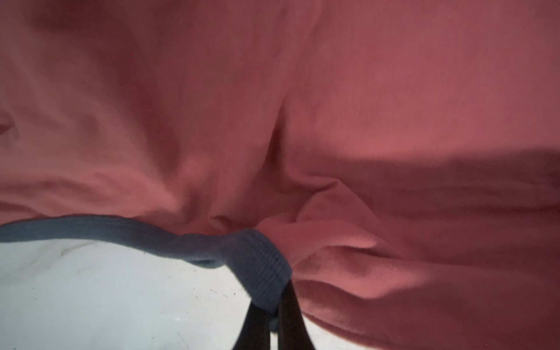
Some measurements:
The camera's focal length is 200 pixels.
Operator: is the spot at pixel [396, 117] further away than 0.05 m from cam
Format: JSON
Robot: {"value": true}
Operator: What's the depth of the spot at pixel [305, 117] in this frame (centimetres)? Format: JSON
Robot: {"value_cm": 11.0}
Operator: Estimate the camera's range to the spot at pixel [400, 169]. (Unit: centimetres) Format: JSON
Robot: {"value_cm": 11.7}
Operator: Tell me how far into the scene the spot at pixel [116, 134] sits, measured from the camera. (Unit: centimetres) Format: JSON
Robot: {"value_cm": 11.0}
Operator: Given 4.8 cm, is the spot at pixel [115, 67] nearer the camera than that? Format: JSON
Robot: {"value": false}
